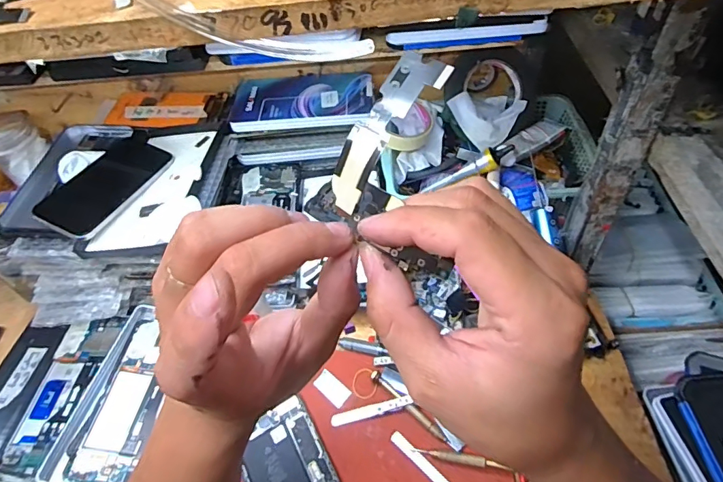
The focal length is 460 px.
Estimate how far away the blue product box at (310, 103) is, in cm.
61.5
